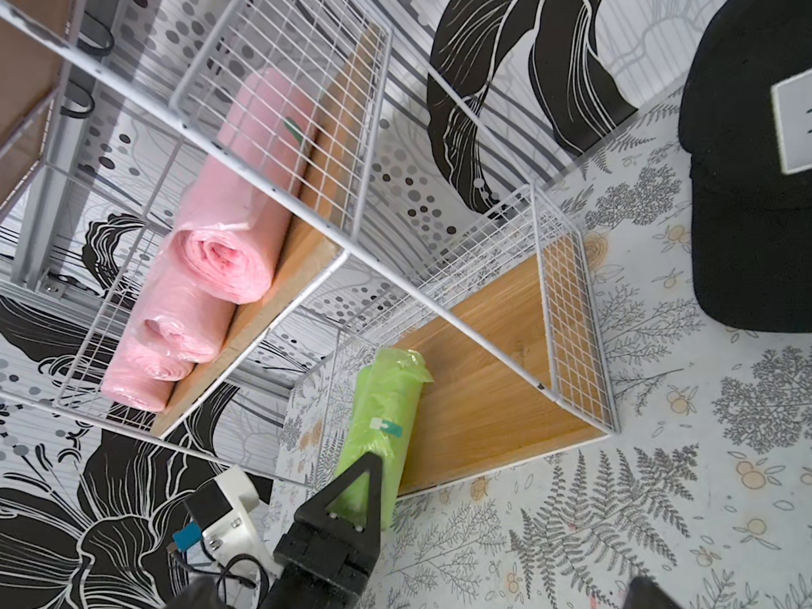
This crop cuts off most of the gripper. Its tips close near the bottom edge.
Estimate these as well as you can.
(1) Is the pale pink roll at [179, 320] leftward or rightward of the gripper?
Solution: left
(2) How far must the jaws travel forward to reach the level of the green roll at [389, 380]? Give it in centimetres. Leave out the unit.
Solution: 34.8
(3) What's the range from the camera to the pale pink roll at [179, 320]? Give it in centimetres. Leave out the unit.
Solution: 24.7
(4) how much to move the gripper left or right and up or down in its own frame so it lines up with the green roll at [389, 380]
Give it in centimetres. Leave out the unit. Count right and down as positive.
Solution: (-3.7, 15.2)
